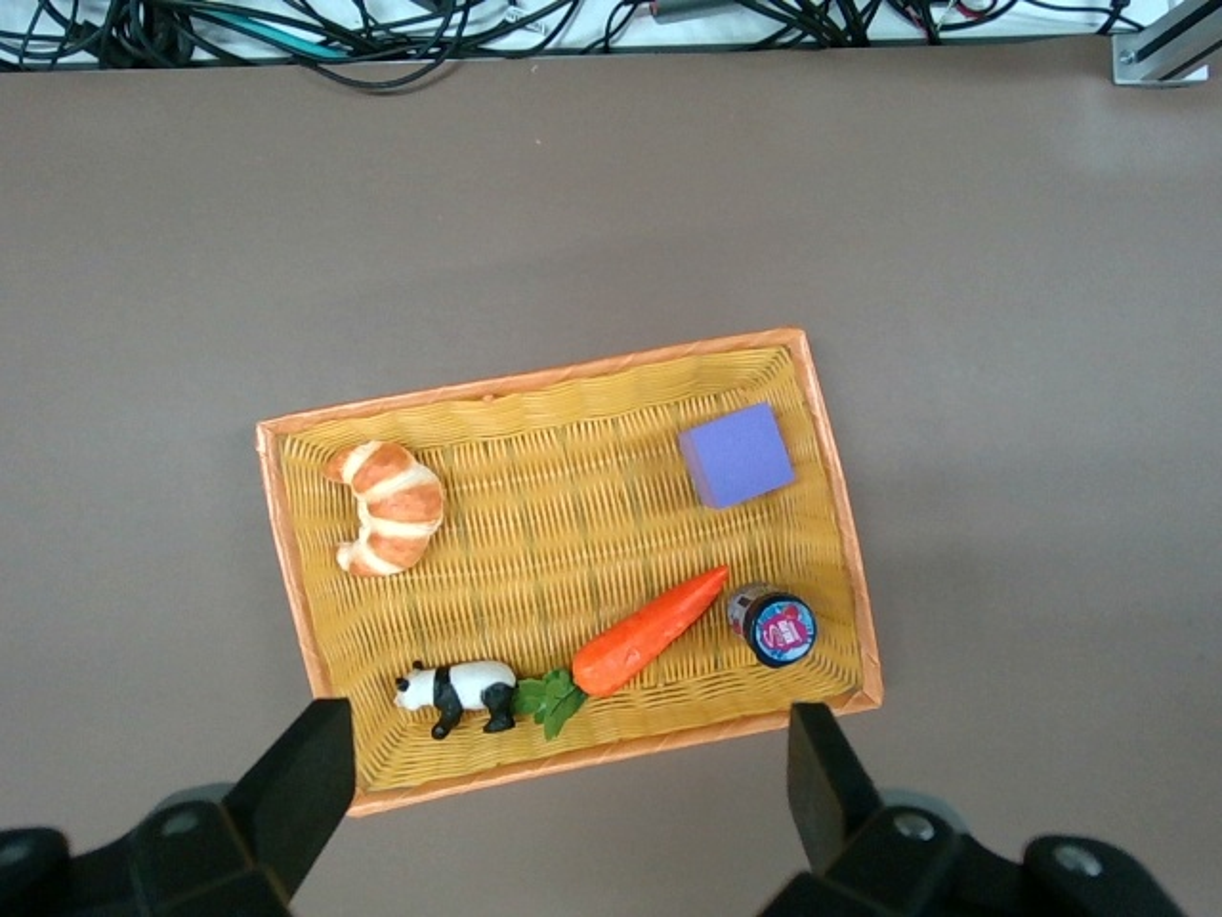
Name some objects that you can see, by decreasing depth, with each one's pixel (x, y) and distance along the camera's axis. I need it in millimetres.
yellow wicker basket: [571, 501], 585 mm
toy panda figurine: [459, 688], 548 mm
orange toy carrot: [613, 658], 548 mm
toy croissant: [400, 501], 528 mm
purple block: [737, 457], 527 mm
small jar: [778, 625], 504 mm

